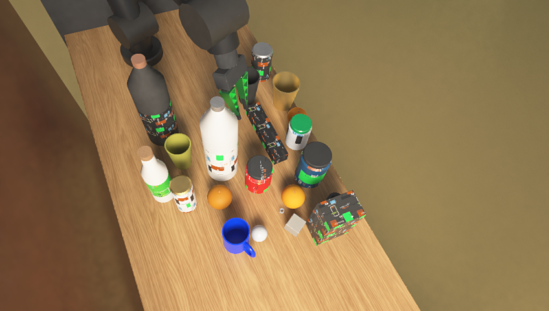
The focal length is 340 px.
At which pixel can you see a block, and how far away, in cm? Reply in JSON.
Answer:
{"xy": [294, 225], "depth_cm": 89.7}

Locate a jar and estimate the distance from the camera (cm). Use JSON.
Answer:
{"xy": [298, 131], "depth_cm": 95.8}

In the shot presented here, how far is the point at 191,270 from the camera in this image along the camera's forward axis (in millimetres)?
856

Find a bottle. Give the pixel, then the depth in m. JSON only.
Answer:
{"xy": [151, 100], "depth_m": 0.826}

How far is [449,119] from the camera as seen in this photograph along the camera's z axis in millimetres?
2009

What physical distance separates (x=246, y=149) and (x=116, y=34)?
53.2 cm

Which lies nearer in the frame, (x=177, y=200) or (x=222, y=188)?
(x=177, y=200)

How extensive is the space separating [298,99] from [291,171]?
1026mm

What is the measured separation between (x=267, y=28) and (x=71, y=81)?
1.187 metres

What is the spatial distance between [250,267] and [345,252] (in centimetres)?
25.4

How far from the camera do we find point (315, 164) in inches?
34.43

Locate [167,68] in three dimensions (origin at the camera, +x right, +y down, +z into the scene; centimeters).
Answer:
(-35.8, -29.1, 115.0)

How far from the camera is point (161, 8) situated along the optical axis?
1.252m

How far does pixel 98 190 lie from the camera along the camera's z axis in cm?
125.4

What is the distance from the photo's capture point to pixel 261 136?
1021 mm

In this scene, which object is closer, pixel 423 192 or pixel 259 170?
pixel 259 170

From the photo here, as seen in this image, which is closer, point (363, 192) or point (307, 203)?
point (307, 203)

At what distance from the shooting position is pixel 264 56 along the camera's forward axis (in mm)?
1055

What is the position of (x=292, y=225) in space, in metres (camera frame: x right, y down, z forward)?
(0.048, 0.181, 0.896)

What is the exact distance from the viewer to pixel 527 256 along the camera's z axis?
165.5 centimetres
